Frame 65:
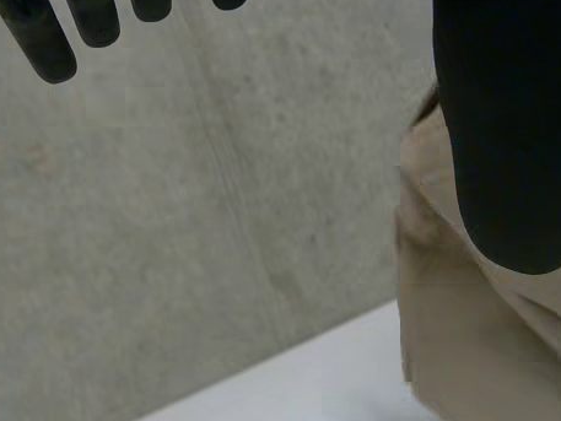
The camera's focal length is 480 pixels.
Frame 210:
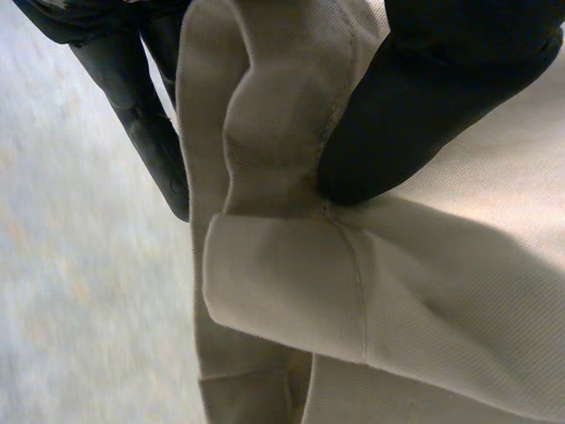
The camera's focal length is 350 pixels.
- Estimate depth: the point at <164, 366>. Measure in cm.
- Approx. 67.0 cm
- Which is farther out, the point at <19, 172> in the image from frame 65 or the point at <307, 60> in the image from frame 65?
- The point at <307, 60> in the image from frame 65
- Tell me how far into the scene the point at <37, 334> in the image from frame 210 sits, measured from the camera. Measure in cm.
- Approx. 61.9 cm
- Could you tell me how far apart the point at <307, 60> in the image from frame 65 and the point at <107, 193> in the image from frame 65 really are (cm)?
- Approx. 37.2 cm
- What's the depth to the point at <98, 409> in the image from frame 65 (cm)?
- Approx. 68.4 cm
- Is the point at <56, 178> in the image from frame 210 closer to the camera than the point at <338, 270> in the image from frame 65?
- Yes
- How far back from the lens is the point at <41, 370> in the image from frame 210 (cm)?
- Approx. 61.2 cm
